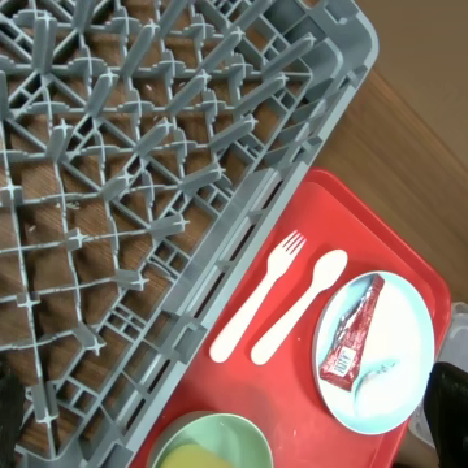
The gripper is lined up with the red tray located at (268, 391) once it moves 4.6 cm to the right and 26.6 cm down.
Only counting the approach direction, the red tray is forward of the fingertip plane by 25.1 cm.
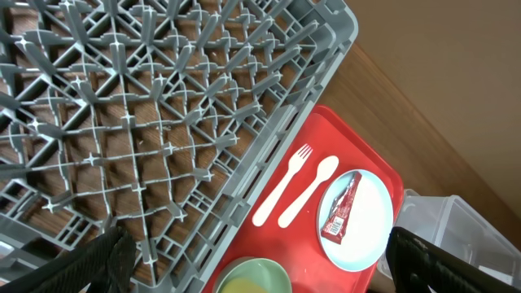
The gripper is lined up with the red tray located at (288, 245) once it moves 4.6 cm to the right and 26.6 cm down.
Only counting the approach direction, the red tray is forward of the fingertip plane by 25.0 cm.
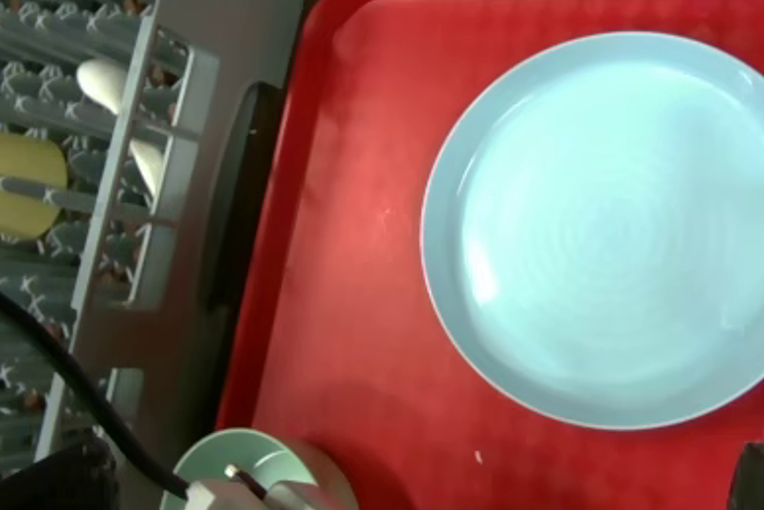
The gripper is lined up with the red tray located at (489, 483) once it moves 3.2 cm to the right and 17.5 cm down.
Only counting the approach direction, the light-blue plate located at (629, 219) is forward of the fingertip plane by 21.1 cm.
